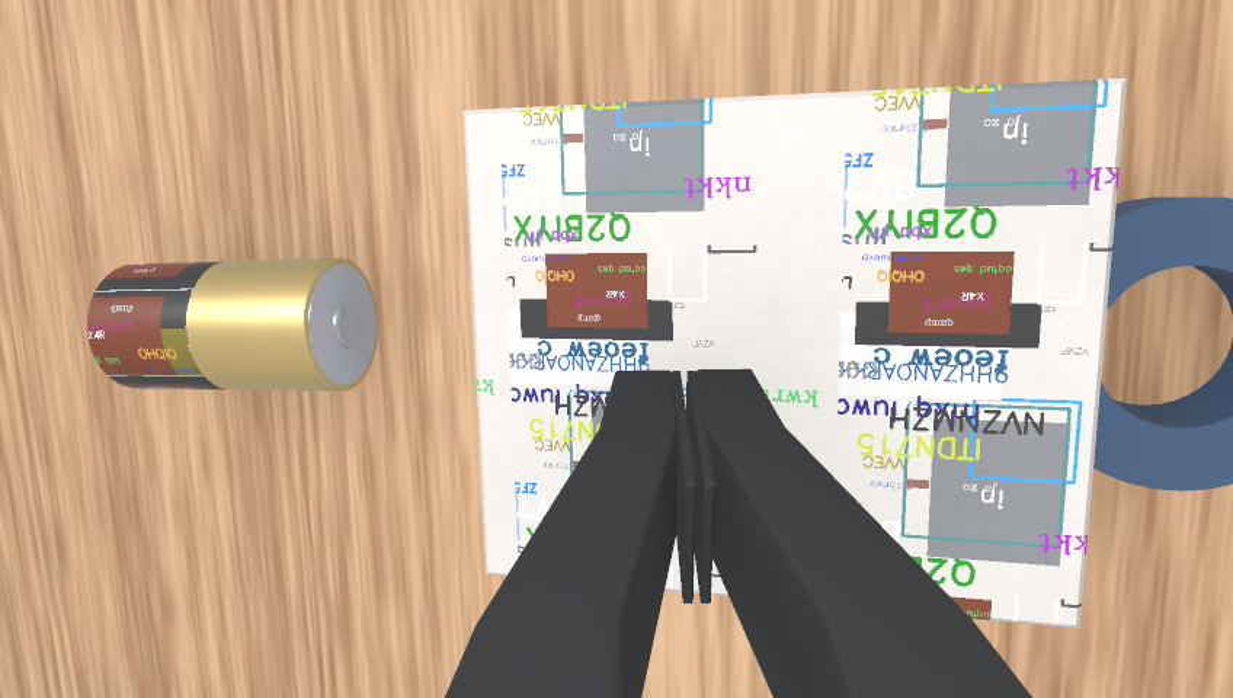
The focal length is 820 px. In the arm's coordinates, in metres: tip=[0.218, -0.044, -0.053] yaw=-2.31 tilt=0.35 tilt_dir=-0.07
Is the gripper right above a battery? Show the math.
Battery: pixel (236, 325)
Where the gripper would land: (689, 411)
Gap right in the picture ≈ -0.112 m
Gap up in the picture ≈ 0.007 m
Picture right, in the arm's axes = (cos(yaw), sin(yaw)) = (cos(-2.31), sin(-2.31)) = (-0.674, -0.739)
Picture up, in the arm's axes = (-sin(yaw), cos(yaw)) = (0.739, -0.674)
Move = gap right × picture right + gap up × picture up = -0.112 × (-0.674, -0.739) + 0.007 × (0.739, -0.674) = (0.081, 0.078) m
Target = tip + move = (0.218, -0.044) + (0.081, 0.078) = (0.299, 0.034) m
Length of the move = √(0.081² + 0.078²) = 0.112 m
Lined up (within 0.02 m)? 0.112 ≥ 0.02, so no
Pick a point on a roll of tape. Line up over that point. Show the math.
Roll of tape: pixel (1195, 419)
Where the gripper would land: (689, 411)
Gap right in the picture ≈ 0.094 m
Gap up in the picture ≈ -0.011 m
Picture right, in the arm's axes = (cos(yaw), sin(yaw)) = (cos(-2.31), sin(-2.31)) = (-0.674, -0.739)
Picture up, in the arm's axes = (-sin(yaw), cos(yaw)) = (0.739, -0.674)
Move = gap right × picture right + gap up × picture up = 0.094 × (-0.674, -0.739) + (-0.011) × (0.739, -0.674) = (-0.071, -0.062) m
Target = tip + move = (0.218, -0.044) + (-0.071, -0.062) = (0.147, -0.106) m
Length of the move = √((-0.071)² + (-0.062)²) = 0.094 m
Lined up before the move (within 0.02 m)? 0.094 ≥ 0.02, so no
